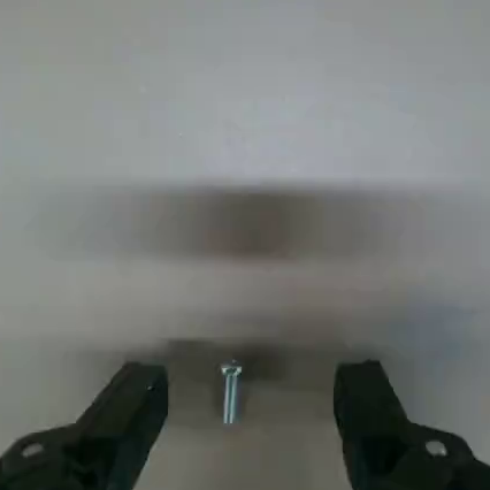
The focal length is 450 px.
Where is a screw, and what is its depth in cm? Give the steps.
Pixel: (230, 391)
Edges: (231, 362), (231, 425)
Size in pixels = 425 - 362 = 63 px
True size ≈ 2.8 cm
Depth = focal length · true size / size in pixels = 450 · 2.8 / 63 = 20.0 cm
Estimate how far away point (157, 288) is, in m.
0.189
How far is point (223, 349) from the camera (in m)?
0.192
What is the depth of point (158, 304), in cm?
19.0
